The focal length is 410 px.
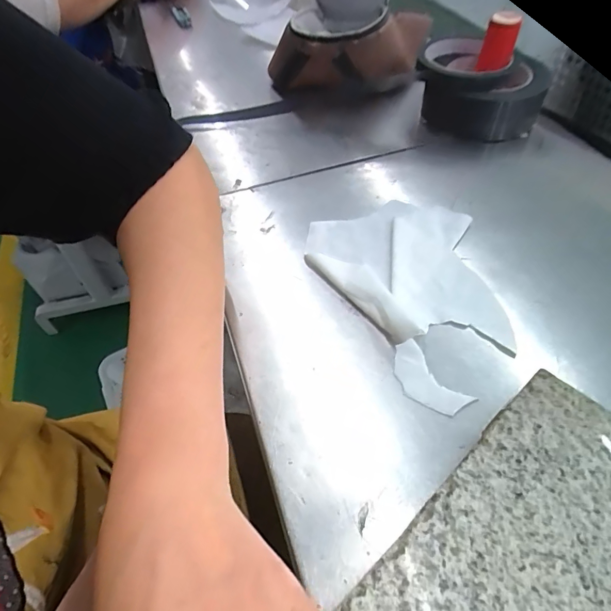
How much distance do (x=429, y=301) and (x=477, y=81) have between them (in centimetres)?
25.7

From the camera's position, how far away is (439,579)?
185mm

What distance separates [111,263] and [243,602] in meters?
1.137

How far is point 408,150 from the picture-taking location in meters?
0.433

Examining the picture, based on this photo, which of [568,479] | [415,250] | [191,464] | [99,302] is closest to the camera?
[191,464]

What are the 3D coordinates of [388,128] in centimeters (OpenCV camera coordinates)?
(9.3, -19.8, 46.0)

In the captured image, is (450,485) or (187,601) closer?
(187,601)

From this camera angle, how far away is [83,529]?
0.289m

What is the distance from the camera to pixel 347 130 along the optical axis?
1.550 ft

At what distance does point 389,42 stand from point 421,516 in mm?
496

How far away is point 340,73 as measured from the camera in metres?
0.486

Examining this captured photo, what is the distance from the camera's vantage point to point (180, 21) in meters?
0.713

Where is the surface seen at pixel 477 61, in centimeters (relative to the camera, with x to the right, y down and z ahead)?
(19.8, -28.2, 47.3)

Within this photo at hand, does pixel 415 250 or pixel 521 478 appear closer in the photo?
pixel 521 478

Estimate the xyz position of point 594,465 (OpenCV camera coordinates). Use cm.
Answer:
(14.9, 8.2, 21.1)

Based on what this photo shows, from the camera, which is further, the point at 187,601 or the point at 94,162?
the point at 94,162

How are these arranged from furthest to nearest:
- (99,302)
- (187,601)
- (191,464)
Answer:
(99,302) → (191,464) → (187,601)

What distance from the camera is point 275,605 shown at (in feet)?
0.477

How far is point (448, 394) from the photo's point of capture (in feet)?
0.849

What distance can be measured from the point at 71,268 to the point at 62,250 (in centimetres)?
6.6

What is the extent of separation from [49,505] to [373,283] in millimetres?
256

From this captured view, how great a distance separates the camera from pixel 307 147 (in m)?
0.448

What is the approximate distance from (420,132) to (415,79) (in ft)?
0.175
